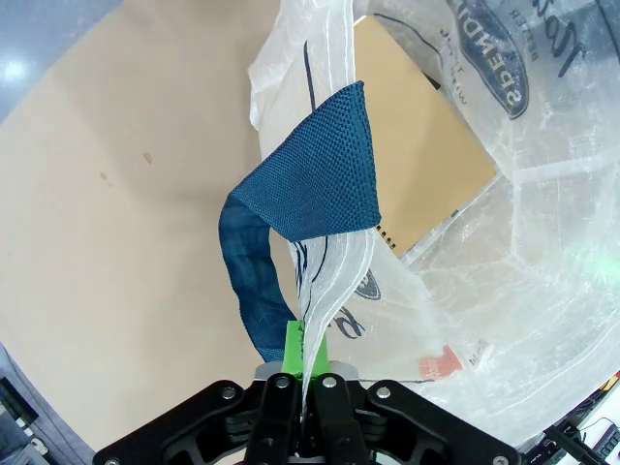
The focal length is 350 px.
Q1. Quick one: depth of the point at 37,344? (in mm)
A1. 343

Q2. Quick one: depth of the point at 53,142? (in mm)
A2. 316

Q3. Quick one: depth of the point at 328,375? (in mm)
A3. 106

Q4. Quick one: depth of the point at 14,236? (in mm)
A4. 322

